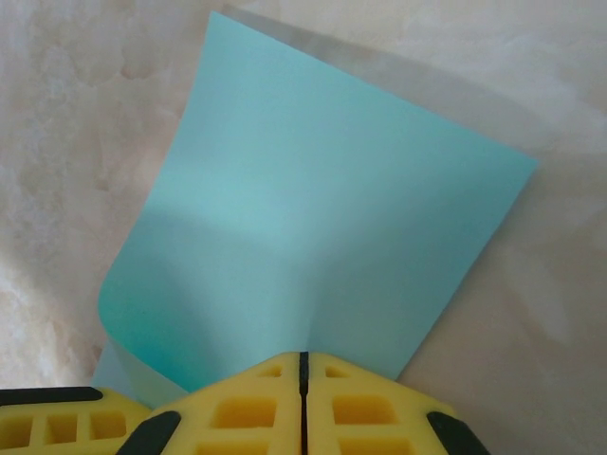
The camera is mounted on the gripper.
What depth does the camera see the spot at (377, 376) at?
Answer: Roughly 3.0 inches
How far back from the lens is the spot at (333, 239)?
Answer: Roughly 3.6 inches
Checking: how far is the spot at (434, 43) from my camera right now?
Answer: Roughly 3.0 inches
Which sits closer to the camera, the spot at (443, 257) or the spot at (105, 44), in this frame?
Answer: The spot at (443, 257)
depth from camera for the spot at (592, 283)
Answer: Roughly 2.5 inches
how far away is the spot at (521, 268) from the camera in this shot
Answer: Roughly 2.7 inches
